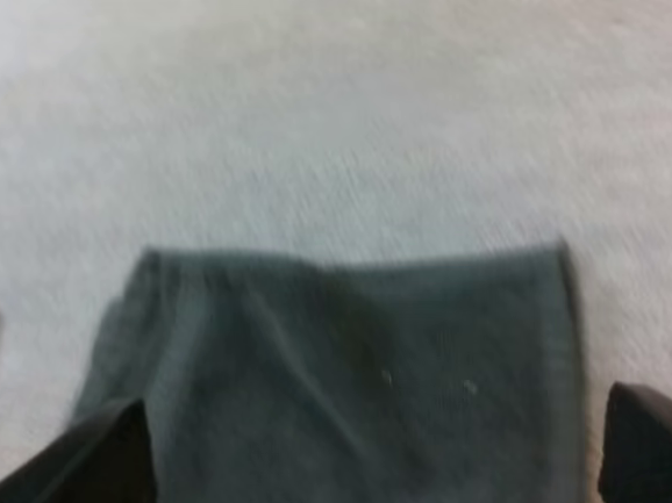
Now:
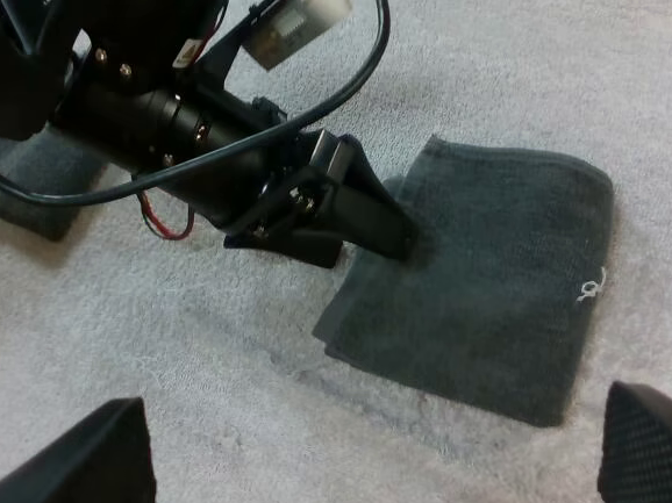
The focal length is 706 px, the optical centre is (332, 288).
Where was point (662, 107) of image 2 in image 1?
[520, 148]
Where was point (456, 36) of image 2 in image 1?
[279, 140]
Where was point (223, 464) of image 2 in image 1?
out of view
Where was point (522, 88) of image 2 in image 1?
[364, 176]
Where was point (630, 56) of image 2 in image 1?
[468, 101]
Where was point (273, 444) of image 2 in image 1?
out of view
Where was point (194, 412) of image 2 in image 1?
out of view
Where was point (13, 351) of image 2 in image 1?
out of view
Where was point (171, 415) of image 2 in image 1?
out of view
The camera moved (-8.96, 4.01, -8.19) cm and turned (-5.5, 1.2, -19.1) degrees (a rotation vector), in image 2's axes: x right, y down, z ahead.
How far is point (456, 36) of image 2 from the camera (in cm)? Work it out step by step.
Same point in image 1: (279, 140)
Lens distortion: small
Corrected for the turn = (279, 140) rotated by (5.5, -1.2, 19.1) degrees = (327, 57)
Parallax in x = 327 - 456 = -129 px
Pixels from centre = 327 - 332 = -5 px
Depth = (focal length * move right - pixels from centre * move ahead) / parallax = (706 * (-8.96) - (-5) * (-8.19)) / (-129) = (-6325.76 - 40.95) / (-129) = -6366.71 / (-129) = 49.4 cm
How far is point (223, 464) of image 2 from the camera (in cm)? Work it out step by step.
Same point in image 1: out of view, so can't triangulate
Depth ~ 43.8 cm
